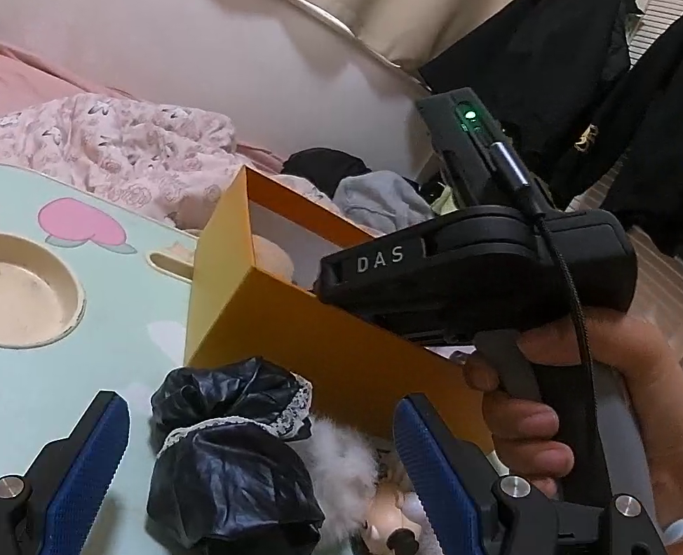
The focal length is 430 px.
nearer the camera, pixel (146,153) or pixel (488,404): pixel (488,404)
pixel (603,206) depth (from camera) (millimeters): 863
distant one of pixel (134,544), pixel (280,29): pixel (280,29)
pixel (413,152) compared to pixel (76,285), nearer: pixel (76,285)
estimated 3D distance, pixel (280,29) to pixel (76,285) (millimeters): 1319
